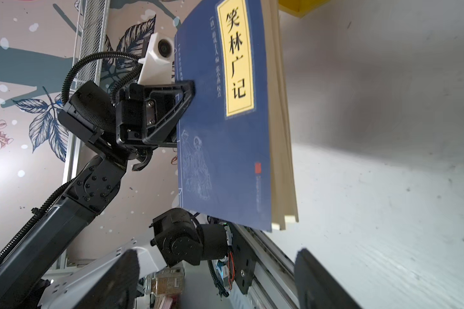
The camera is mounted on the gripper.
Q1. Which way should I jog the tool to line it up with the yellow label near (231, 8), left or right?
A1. I'd say right.

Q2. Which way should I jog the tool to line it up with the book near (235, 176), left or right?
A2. I'd say right.

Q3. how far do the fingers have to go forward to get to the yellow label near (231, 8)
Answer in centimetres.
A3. Estimated 13.7 cm.

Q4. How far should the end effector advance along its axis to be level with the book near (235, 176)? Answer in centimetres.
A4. Approximately 7.8 cm.

